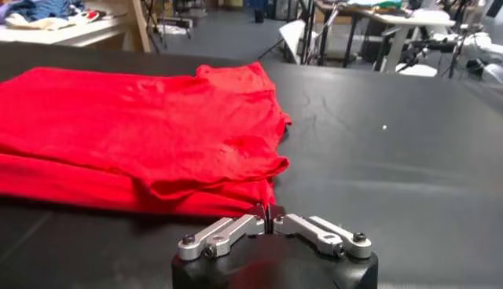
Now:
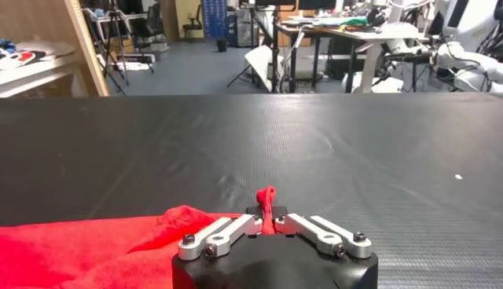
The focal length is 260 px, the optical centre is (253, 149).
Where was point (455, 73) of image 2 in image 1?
[484, 66]
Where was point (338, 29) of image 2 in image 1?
[370, 10]
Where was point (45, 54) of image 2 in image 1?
[106, 14]
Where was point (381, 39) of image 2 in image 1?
[409, 24]
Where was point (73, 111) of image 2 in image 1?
[134, 60]
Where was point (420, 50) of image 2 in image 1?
[446, 39]
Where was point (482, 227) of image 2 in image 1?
[379, 150]
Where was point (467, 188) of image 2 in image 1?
[386, 133]
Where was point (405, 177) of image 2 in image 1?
[350, 122]
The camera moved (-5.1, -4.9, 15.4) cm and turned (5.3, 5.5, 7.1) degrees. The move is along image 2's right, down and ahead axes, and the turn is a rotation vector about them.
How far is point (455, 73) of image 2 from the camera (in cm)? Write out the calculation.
In image 1: (484, 66)
Lens distortion: small
With the camera's turn undone = (484, 66) rotated by (-5.3, -5.5, -7.1) degrees = (428, 73)
Disparity in x = 428 - 455 = -27 px
Pixels from centre = 428 - 253 = 175 px
Depth = (focal length · move right - pixels from centre · move ahead) / disparity = (260 · (-5.1) - 175 · 15.4) / (-27) = (-1326 - 2695) / (-27) = -4021 / (-27) = 148.9 cm
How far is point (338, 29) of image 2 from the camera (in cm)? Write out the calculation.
In image 1: (370, 10)
Lens distortion: small
With the camera's turn undone = (370, 10) rotated by (-5.3, -5.5, -7.1) degrees = (322, 33)
Disparity in x = 322 - 338 = -16 px
Pixels from centre = 322 - 253 = 69 px
Depth = (focal length · move right - pixels from centre · move ahead) / disparity = (260 · (-5.1) - 69 · 15.4) / (-16) = (-1326 - 1062.6) / (-16) = -2388.6 / (-16) = 149.3 cm
